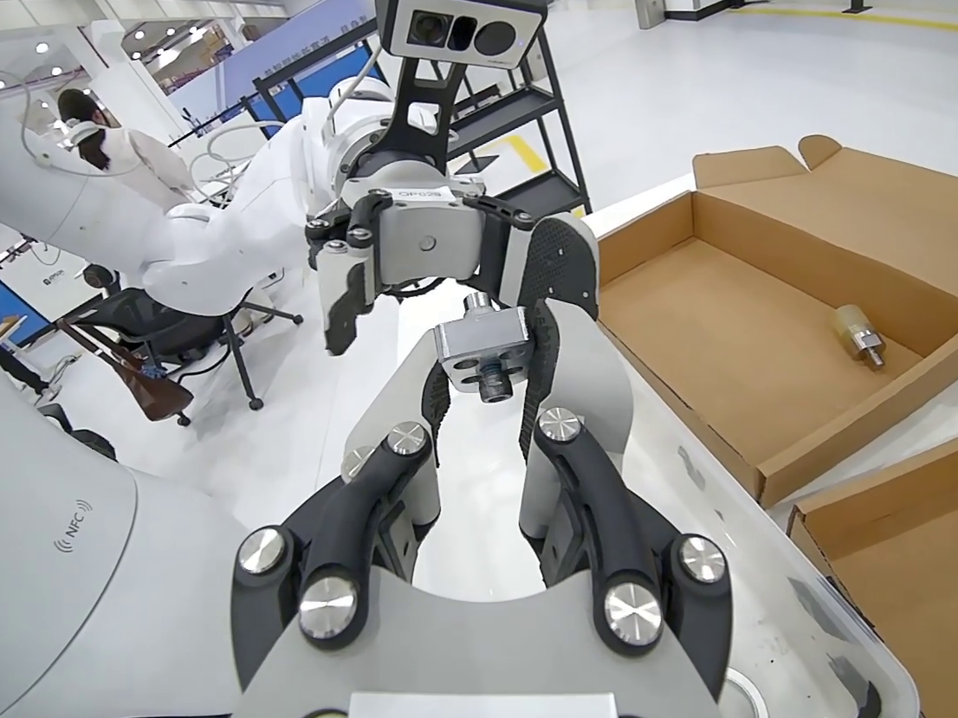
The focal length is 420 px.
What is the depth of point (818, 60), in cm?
221.1
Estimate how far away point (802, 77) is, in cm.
213.9
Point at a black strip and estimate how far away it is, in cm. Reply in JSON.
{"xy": [731, 0], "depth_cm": 338.4}
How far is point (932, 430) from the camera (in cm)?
29.7
